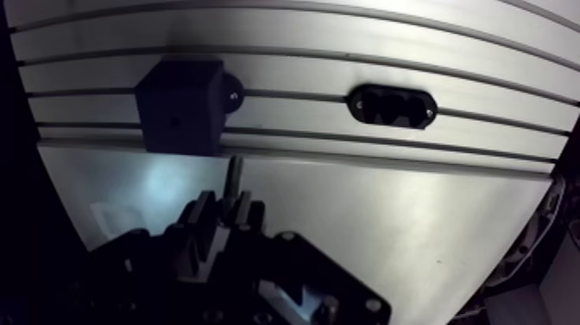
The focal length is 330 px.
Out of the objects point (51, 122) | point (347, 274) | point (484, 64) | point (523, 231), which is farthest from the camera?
point (523, 231)

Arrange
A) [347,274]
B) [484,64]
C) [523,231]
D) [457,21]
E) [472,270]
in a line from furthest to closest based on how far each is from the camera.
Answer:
1. [472,270]
2. [523,231]
3. [484,64]
4. [457,21]
5. [347,274]

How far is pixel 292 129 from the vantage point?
0.381m

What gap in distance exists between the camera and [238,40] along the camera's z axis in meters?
0.317

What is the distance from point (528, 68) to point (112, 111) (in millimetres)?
518

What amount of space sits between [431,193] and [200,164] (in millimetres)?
307

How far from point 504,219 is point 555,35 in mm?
295

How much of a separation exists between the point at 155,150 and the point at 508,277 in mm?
647

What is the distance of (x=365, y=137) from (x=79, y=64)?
0.362 meters

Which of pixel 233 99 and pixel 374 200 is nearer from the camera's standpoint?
pixel 233 99

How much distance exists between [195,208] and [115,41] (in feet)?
0.906

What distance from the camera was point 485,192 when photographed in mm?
411

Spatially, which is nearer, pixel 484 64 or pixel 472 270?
pixel 484 64

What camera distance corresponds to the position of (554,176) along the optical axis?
396mm

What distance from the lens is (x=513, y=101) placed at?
1.099ft

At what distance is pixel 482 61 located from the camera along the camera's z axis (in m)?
0.310

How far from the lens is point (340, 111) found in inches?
14.33

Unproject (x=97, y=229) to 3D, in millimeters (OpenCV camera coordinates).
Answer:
(-332, 102, 507)

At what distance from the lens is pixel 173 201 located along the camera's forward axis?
451 millimetres

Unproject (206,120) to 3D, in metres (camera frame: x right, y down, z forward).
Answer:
(-0.074, -0.047, 0.298)

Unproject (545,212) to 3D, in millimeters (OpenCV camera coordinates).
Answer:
(428, 67, 419)

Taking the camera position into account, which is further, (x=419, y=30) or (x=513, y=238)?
(x=513, y=238)

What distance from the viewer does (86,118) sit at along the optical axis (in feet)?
1.251
